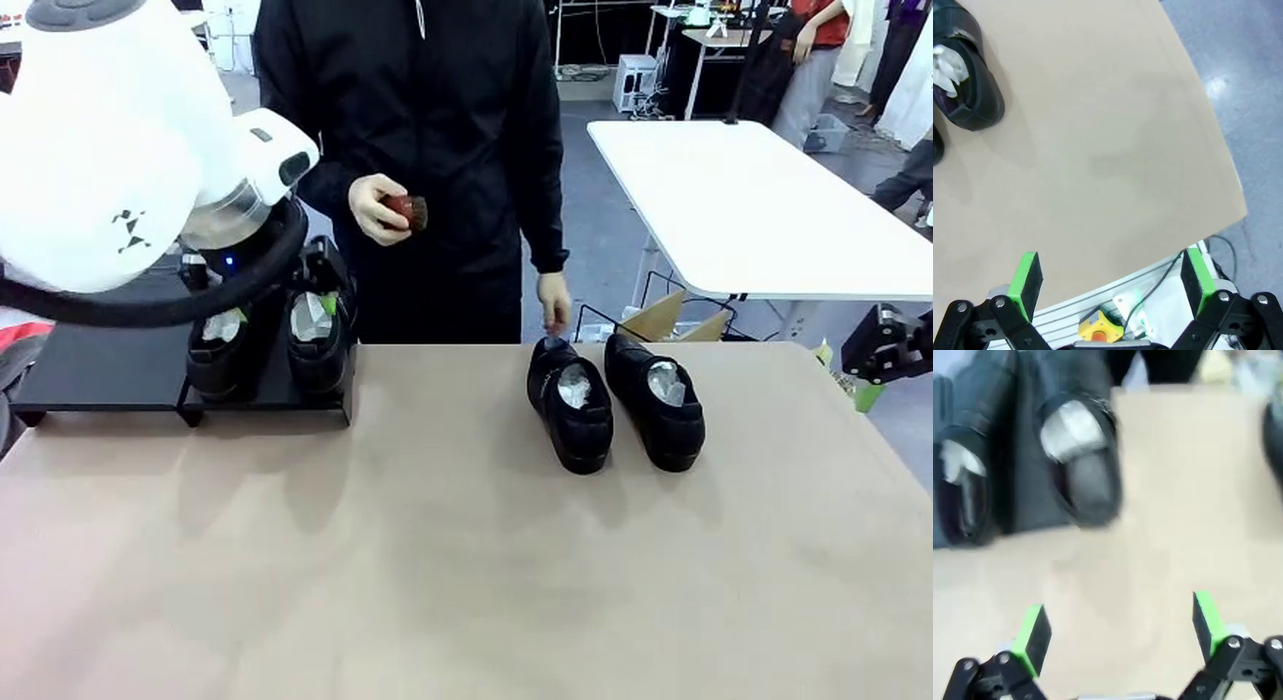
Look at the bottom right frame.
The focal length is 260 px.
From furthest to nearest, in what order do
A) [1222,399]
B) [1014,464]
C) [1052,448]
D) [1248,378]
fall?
[1248,378]
[1222,399]
[1014,464]
[1052,448]

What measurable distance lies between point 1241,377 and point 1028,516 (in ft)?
5.057

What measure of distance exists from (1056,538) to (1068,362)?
24.2cm

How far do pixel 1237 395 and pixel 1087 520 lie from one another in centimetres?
38.6

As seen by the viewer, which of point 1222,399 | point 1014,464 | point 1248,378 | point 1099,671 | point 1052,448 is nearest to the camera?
point 1052,448

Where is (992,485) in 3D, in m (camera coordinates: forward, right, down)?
(0.239, -0.112, -0.038)

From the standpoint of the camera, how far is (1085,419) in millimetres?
217

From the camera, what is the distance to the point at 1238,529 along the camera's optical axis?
39.0cm

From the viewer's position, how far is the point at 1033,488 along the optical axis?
317 millimetres

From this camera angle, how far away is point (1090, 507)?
0.231m

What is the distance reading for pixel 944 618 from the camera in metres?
0.375

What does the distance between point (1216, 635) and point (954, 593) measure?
1.367ft

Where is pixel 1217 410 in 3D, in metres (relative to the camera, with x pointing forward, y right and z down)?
(0.402, 0.188, -0.200)

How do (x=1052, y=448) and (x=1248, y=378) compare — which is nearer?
(x=1052, y=448)

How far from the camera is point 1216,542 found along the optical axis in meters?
0.388

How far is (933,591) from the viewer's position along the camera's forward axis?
1.237 feet

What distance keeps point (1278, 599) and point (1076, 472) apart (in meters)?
0.402

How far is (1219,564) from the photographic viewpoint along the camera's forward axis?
38.6cm

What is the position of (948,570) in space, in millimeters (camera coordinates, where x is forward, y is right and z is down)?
(380, -264, 74)

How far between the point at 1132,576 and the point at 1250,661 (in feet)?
0.996

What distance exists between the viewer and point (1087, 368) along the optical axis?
0.240m

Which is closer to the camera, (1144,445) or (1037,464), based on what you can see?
(1037,464)

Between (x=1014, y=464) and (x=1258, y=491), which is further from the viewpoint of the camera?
(x=1258, y=491)
